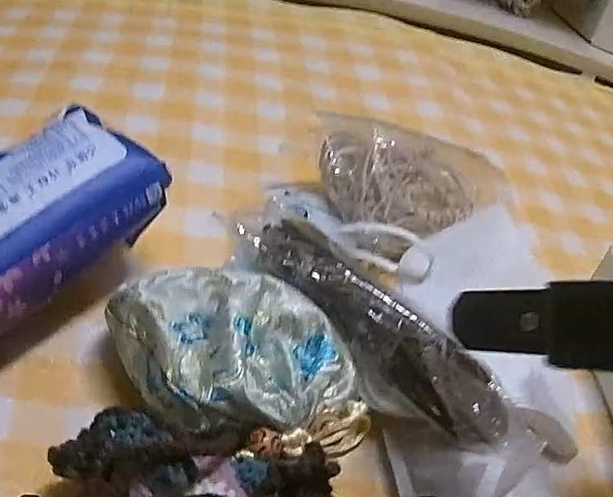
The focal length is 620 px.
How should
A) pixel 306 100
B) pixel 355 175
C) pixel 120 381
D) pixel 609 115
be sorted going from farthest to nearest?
pixel 609 115 > pixel 306 100 > pixel 355 175 > pixel 120 381

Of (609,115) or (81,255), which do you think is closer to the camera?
(81,255)

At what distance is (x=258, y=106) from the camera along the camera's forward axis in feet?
1.277

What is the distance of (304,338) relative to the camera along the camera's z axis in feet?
0.696

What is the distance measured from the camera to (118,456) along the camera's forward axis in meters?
0.152

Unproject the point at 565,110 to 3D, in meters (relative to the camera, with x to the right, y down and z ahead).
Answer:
(0.237, -0.133, 0.527)

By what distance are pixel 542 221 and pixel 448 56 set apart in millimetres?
217

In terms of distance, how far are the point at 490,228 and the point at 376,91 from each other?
0.574 ft

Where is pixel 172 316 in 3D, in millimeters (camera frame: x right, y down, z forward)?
(-44, 22, 202)

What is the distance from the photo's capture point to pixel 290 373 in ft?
0.659

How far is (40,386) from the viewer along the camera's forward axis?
8.21 inches

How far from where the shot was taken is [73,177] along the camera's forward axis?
0.710 feet

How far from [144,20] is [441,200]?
0.282 meters

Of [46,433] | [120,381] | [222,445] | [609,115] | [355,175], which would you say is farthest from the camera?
[609,115]

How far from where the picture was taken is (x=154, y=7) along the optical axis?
1.575 feet

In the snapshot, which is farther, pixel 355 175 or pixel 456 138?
pixel 456 138

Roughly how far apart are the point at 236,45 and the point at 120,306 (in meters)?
0.301

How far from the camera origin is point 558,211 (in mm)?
402

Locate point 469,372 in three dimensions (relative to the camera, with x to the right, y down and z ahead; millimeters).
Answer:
(59, 43, 216)

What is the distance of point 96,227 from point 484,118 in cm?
34.2

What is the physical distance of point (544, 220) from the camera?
388 mm

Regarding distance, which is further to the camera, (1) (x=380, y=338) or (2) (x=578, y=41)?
(2) (x=578, y=41)

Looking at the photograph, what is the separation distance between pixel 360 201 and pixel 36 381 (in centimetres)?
17.5
